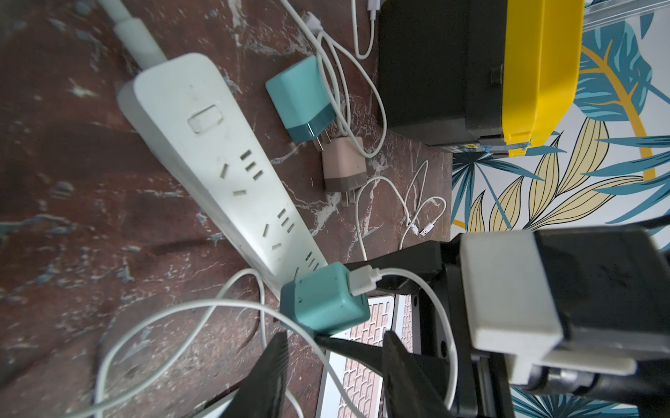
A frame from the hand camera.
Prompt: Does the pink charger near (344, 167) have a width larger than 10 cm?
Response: No.

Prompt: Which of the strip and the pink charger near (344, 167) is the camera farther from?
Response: The pink charger.

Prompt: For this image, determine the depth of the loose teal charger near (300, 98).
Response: 16.1 cm.

